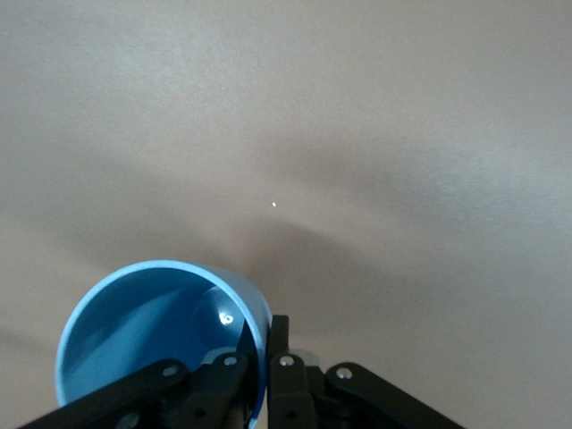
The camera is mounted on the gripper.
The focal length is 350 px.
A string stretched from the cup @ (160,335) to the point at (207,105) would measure 0.152 m.
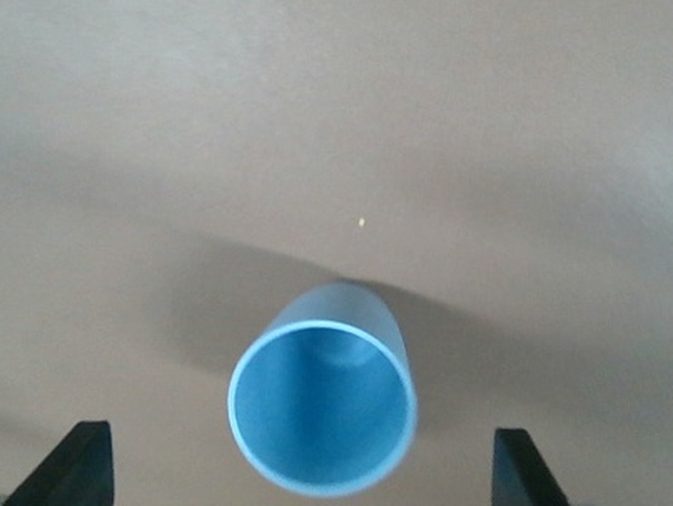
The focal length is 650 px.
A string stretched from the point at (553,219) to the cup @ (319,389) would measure 0.159 m.
